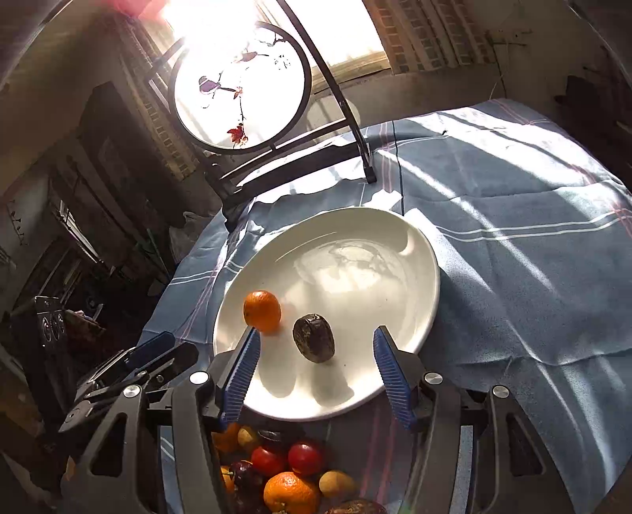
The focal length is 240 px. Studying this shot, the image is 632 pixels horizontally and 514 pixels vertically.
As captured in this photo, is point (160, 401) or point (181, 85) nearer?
point (160, 401)

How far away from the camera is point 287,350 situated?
0.245 meters

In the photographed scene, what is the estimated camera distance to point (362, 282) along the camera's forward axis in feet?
0.844

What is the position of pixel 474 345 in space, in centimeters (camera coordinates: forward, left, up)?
(15.7, -12.4, -6.0)

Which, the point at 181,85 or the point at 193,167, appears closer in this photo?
the point at 181,85

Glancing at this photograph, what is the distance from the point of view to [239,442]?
0.174 metres

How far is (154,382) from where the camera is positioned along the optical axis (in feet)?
0.405

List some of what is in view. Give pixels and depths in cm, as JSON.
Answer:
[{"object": "dark wrinkled fruit", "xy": [314, 336], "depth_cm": 19.5}, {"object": "black stand", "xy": [252, 99], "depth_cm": 38.5}, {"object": "white oval plate", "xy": [395, 316], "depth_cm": 20.9}]

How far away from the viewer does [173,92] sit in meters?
0.343

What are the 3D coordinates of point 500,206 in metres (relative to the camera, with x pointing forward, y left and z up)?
(0.236, -0.231, 0.079)

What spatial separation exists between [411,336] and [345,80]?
1.120 m

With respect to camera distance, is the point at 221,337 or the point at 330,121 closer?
the point at 221,337

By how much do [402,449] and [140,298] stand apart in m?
3.280

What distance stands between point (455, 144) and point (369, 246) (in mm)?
312

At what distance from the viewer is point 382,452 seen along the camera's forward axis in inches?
5.59

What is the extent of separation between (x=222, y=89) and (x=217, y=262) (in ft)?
1.186

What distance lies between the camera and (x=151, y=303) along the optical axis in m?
2.178

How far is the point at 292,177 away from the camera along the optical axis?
50.5cm
